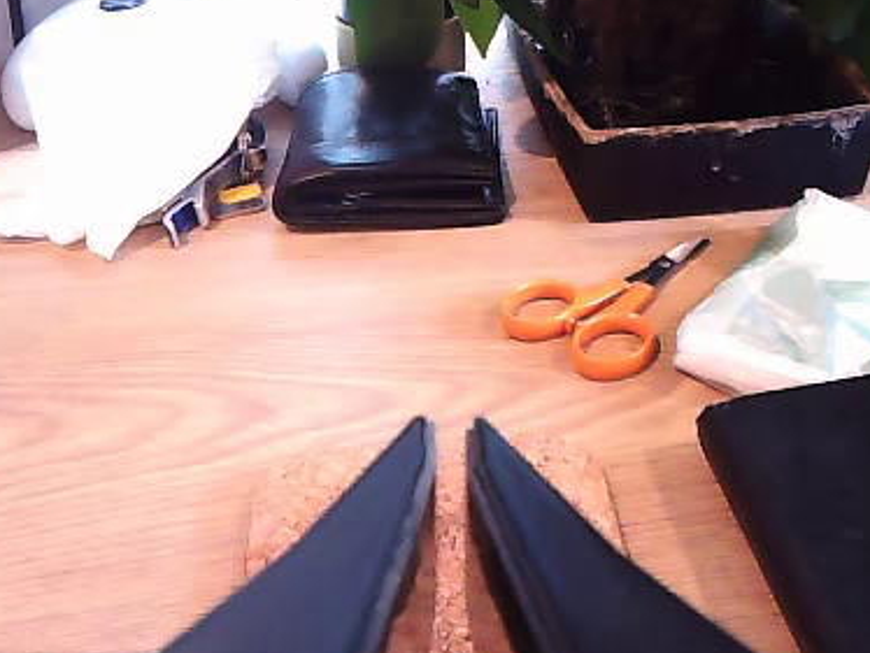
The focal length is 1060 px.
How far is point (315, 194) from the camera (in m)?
0.423
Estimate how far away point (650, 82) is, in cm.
42.4
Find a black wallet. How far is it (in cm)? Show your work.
Location: (394, 147)
Opposite edges: (289, 149), (498, 149)
Apparent size = 498 - 289 = 209 px
Real size: about 8.8 cm
Distance from the camera = focal length * real size / apparent size = 1060 * 8.8 / 209 = 44.6 cm
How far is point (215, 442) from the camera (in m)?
0.326
